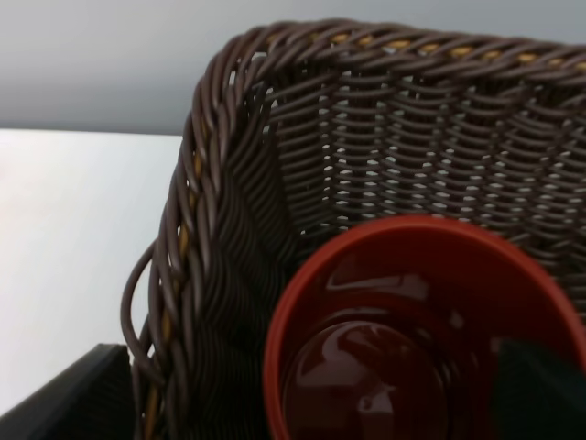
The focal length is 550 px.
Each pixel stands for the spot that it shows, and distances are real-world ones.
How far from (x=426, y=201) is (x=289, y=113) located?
7.2 cm

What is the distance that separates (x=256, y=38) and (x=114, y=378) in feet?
0.387

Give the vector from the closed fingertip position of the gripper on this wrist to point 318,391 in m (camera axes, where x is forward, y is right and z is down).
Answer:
(0.091, 0.004, 0.034)

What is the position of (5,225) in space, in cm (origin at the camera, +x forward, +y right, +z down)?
(23.1, -12.0, 0.0)

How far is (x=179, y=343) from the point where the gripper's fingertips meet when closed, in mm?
37

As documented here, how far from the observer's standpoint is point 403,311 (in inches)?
8.32

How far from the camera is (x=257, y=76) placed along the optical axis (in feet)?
0.583

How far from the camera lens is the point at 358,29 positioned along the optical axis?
0.597ft

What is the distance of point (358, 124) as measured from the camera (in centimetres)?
20.0

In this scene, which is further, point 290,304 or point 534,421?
point 290,304

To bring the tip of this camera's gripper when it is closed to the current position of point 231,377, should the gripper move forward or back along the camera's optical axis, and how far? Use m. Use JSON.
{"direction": "forward", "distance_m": 0.053}

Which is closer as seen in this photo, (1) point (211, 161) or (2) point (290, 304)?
(2) point (290, 304)

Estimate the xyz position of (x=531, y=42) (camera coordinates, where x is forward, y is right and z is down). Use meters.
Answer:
(0.178, 0.074, -0.058)

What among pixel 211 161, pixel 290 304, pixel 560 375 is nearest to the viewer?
pixel 560 375

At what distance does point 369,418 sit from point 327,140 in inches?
4.19

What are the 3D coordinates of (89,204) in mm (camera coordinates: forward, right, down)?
(236, -88, -8)

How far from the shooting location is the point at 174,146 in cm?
24.8

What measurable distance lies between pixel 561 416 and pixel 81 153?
0.702ft

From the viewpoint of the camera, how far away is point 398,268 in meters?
0.176

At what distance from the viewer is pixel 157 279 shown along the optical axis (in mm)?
140

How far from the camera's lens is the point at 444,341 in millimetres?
208

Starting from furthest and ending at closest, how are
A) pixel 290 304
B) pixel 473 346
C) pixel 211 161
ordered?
pixel 473 346, pixel 211 161, pixel 290 304

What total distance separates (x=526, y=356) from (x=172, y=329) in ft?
0.267

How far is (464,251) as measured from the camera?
156mm

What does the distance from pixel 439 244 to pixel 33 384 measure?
0.519 feet

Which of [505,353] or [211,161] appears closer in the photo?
[505,353]

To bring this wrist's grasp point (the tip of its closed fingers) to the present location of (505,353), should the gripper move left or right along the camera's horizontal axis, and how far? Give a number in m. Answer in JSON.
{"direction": "right", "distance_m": 0.039}
